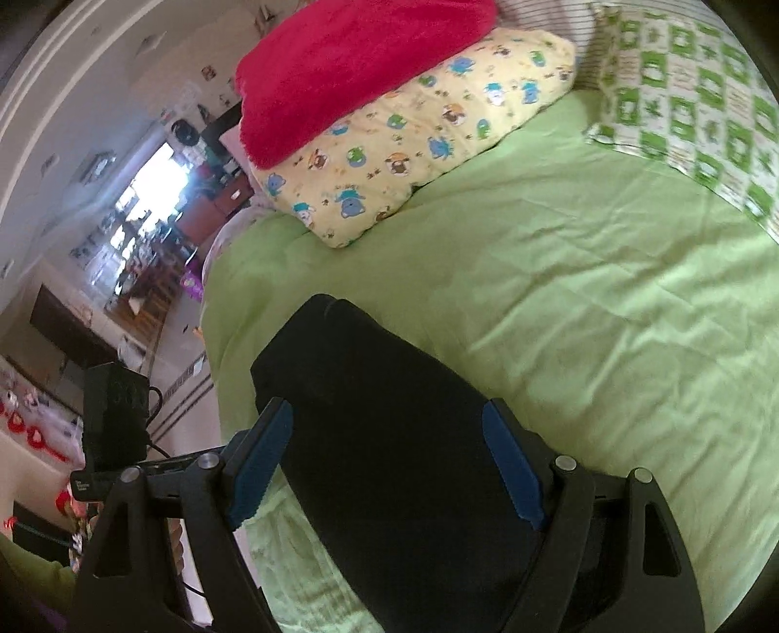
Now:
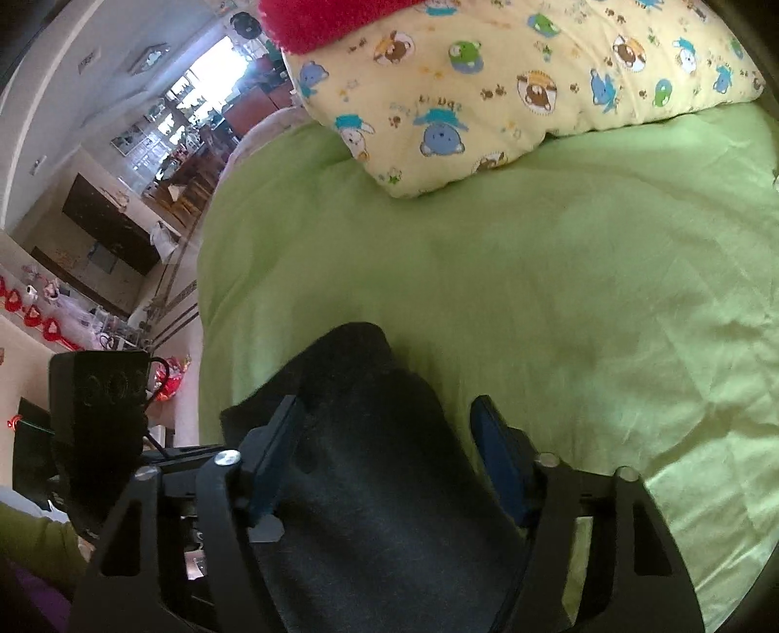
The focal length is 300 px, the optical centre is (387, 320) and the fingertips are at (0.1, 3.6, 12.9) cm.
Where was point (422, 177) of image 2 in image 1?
[346, 230]
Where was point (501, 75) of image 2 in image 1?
[376, 162]
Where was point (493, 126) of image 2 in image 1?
[378, 192]
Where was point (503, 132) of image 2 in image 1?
[384, 194]
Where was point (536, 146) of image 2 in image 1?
[409, 195]
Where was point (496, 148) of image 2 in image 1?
[383, 204]
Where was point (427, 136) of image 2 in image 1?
[343, 207]
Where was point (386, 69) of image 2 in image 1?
[316, 173]
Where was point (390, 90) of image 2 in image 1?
[319, 185]
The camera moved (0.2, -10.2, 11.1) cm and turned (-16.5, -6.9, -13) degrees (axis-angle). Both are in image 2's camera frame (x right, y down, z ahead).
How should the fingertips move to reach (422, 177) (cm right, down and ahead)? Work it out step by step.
Match in image 1: (346, 230)
Lens distortion: too large to triangulate
Depth: about 16.7 cm
Right of the camera: about 2.1 cm
Down from the camera: about -8.7 cm
Offset = (right, down, depth) - fingertips = (2.1, -8.7, 16.7) - (0.1, 3.6, 12.9) = (2.0, -12.3, 3.8) cm
Would closing now pinch that exact spot? no
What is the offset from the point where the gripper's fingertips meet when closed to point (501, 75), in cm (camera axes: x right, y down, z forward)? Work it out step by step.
Match in image 1: (376, 162)
Lens distortion: too large to triangulate
Depth: about 11.8 cm
Right of the camera: about 6.5 cm
Down from the camera: about -14.0 cm
Offset = (right, down, depth) - fingertips = (6.5, -14.0, 11.8) - (0.1, 3.6, 12.9) = (6.4, -17.6, -1.1) cm
Would closing now pinch that exact spot? no
